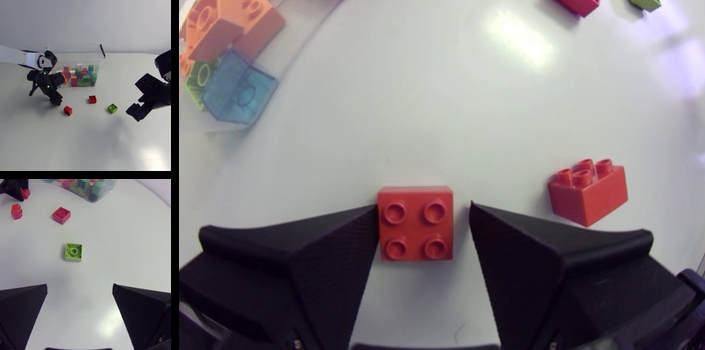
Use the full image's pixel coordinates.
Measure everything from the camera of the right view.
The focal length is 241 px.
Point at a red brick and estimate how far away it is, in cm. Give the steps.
Pixel: (416, 223)
Edge pixels: (378, 223), (453, 223)
Size in pixels = 453 - 378 = 75 px
True size ~ 3.0 cm
Depth = focal length * true size / size in pixels = 241 * 3.0 / 75 = 9.6 cm
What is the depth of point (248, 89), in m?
0.095
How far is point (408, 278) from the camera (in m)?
0.114
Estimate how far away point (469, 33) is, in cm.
12.0
